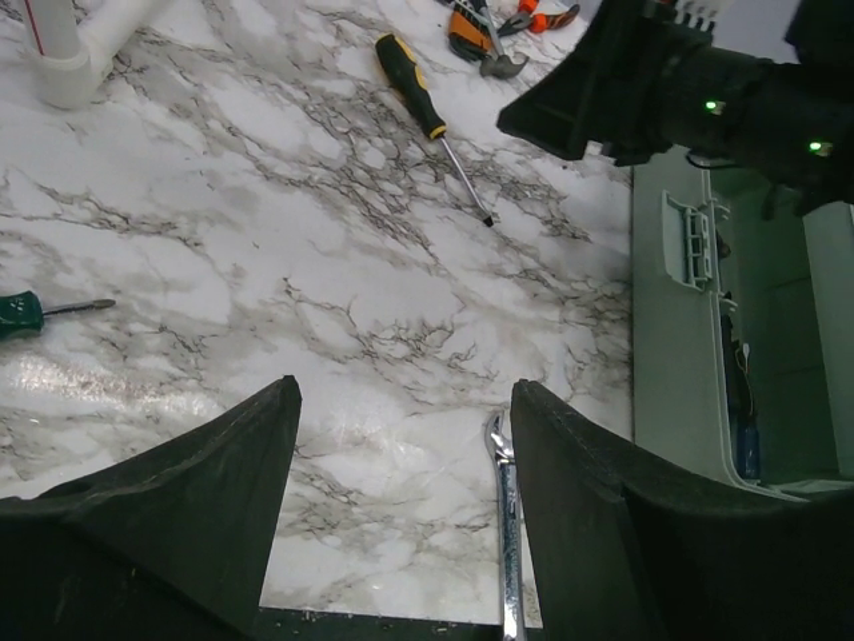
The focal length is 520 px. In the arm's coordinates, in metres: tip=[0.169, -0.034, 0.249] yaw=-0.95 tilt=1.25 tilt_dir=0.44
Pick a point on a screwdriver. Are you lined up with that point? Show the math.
Screwdriver: pixel (398, 63)
Spot straight below the gripper: (256, 457)
Error right in the image ≈ 0.084 m
Error up in the image ≈ 0.349 m
Image right, in the arm's axes = (cos(yaw), sin(yaw)) = (cos(-0.95), sin(-0.95)) = (0.582, -0.813)
Image up, in the arm's axes = (-sin(yaw), cos(yaw)) = (0.813, 0.582)
Move = error right · image right + error up · image up = 0.084 · (0.582, -0.813) + 0.349 · (0.813, 0.582) = (0.333, 0.135) m
Target = tip + move = (0.169, -0.034) + (0.333, 0.135) = (0.502, 0.101) m
Length of the move = √(0.333² + 0.135²) = 0.359 m
Lined up (within 0.02 m)? 0.359 ≥ 0.02, so no
